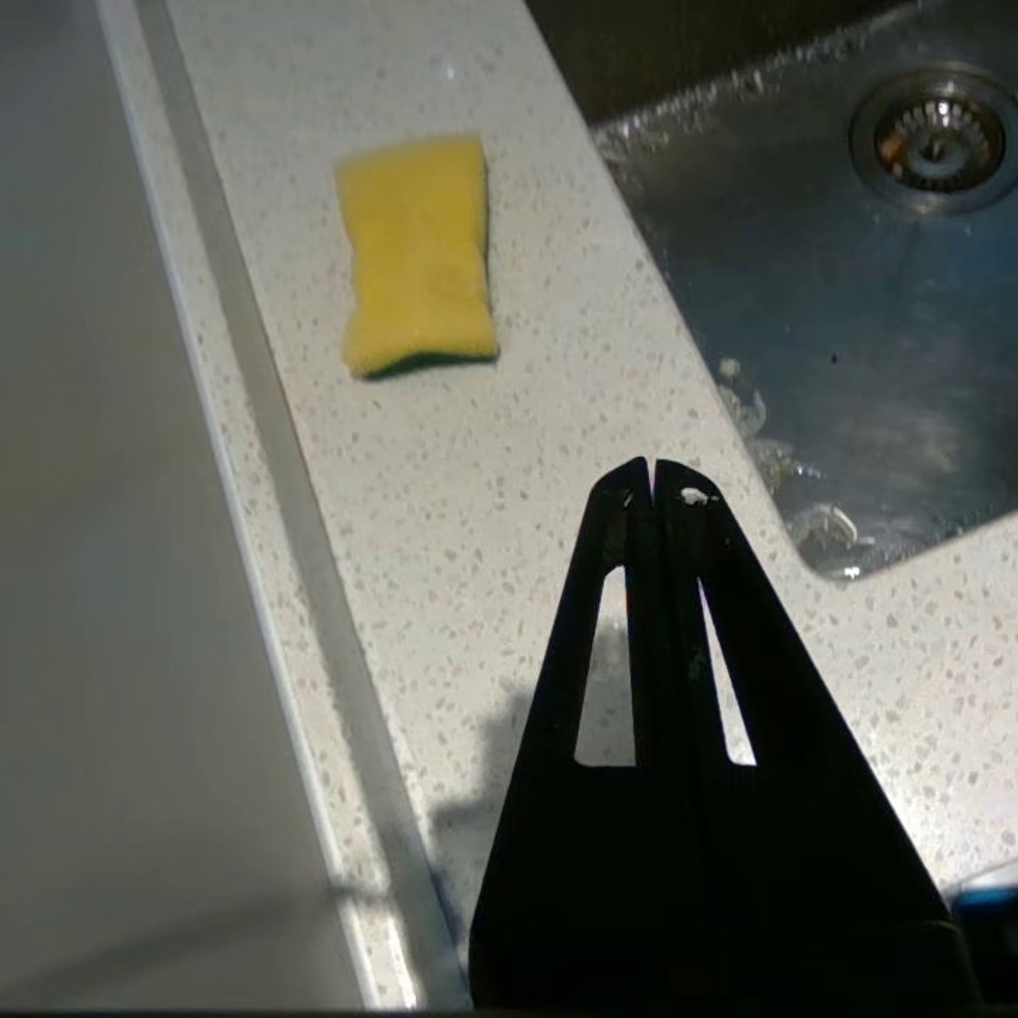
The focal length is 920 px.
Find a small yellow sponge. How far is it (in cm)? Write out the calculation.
Pixel: (412, 185)
Edge pixels: (354, 259), (484, 250)
Apparent size = √((484 − 354)² + (259 − 250)²) = 130 px
Actual size ≈ 5.0 cm
Depth = focal length × actual size ÷ apparent size = 920 × 5.0 ÷ 130 = 35.4 cm
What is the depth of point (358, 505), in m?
0.34
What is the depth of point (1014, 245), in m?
0.58
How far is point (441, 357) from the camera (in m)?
0.36
